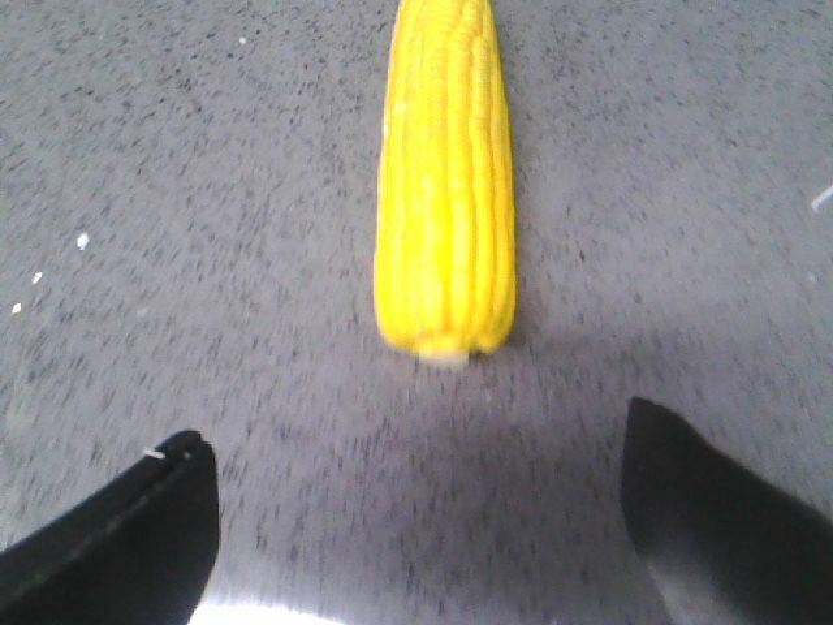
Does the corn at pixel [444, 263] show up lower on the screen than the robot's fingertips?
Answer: No.
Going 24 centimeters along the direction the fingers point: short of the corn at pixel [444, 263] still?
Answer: No.
